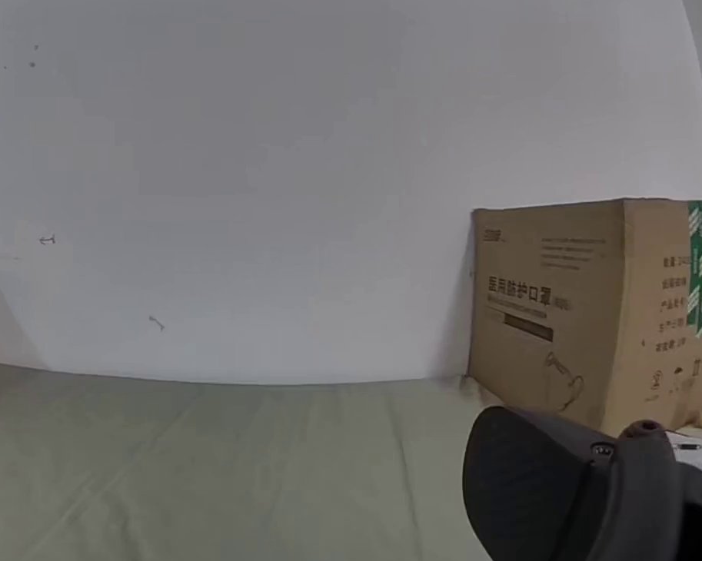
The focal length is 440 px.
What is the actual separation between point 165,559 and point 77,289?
2.854ft

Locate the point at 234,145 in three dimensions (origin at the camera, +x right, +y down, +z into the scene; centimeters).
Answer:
(-31.0, -36.8, 112.2)

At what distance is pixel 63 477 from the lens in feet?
1.934

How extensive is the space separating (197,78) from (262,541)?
1.118 m

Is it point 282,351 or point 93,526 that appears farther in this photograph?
point 282,351

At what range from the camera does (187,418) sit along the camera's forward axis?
0.926 meters

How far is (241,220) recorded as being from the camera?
3.779ft

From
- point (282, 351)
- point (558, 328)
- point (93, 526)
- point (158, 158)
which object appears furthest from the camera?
point (282, 351)

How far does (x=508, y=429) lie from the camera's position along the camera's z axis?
8.6 centimetres

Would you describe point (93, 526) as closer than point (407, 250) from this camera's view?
Yes

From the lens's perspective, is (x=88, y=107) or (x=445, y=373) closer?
(x=88, y=107)

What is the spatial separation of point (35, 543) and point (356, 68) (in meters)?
1.311

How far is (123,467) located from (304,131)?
94.5cm

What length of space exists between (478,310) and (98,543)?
112.2 cm

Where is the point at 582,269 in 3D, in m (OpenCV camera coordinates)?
(0.485, -0.003, 0.854)

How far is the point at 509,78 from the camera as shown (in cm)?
128.5

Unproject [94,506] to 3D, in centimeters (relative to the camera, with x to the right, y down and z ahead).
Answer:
(-35.4, 37.0, 54.1)

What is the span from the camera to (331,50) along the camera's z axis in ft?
3.769

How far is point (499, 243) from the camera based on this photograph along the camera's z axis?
1.185m

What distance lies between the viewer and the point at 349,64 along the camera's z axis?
1.166 m

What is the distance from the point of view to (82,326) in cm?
107.9

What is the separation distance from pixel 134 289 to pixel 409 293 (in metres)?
0.780

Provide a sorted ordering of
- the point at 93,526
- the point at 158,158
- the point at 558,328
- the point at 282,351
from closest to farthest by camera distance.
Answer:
the point at 93,526 → the point at 558,328 → the point at 158,158 → the point at 282,351
